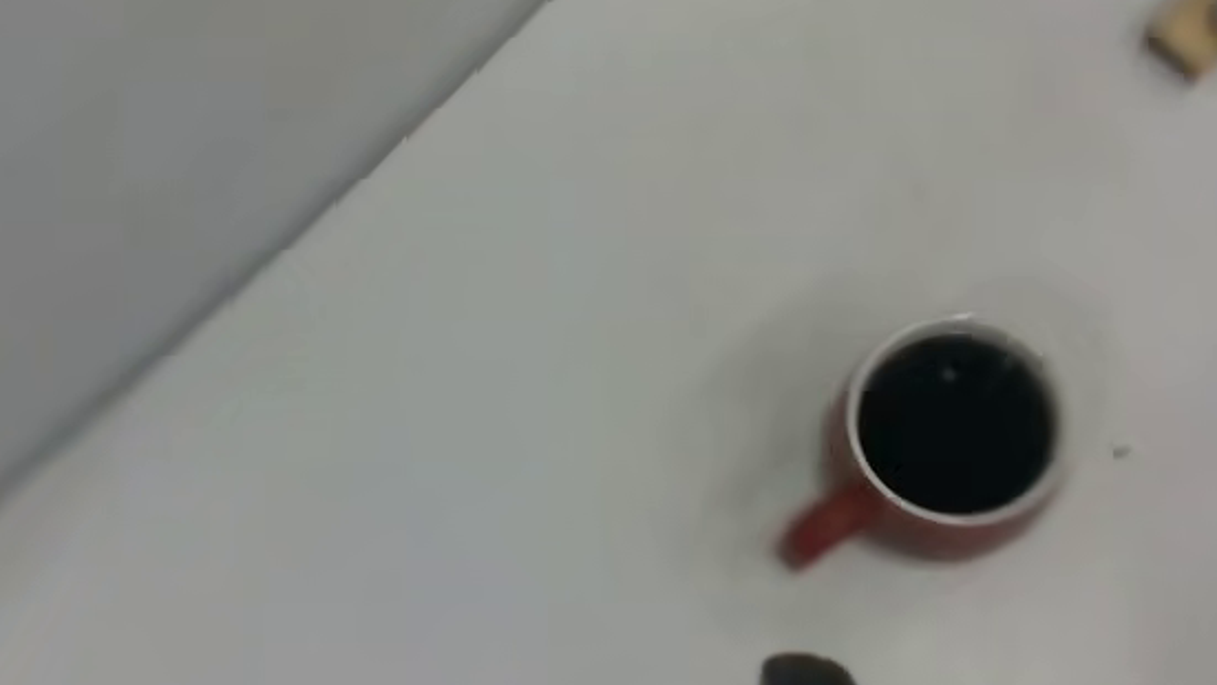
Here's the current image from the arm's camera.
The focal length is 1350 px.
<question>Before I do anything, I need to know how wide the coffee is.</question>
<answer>About 7.1 cm</answer>
